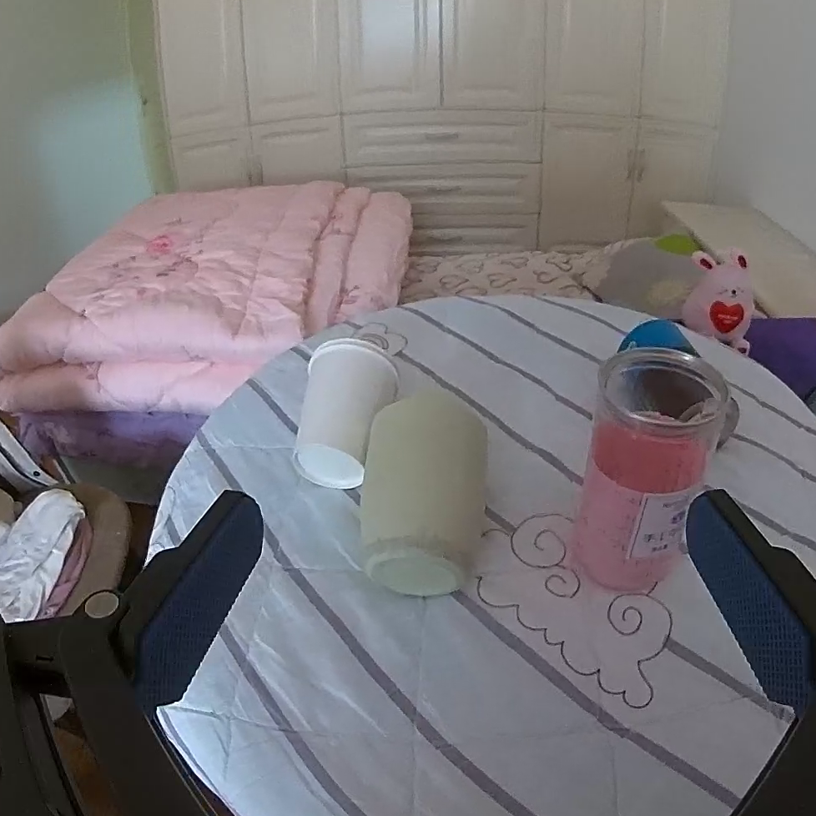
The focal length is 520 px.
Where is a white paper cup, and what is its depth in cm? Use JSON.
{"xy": [345, 411], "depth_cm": 33.3}
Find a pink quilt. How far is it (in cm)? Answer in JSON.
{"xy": [208, 299], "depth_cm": 89.8}
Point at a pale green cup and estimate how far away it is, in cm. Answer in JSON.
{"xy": [422, 495], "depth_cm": 26.5}
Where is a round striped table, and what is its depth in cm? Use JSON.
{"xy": [483, 716], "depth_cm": 20.8}
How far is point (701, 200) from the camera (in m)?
2.005
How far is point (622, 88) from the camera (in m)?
1.772
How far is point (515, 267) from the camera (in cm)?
162.2
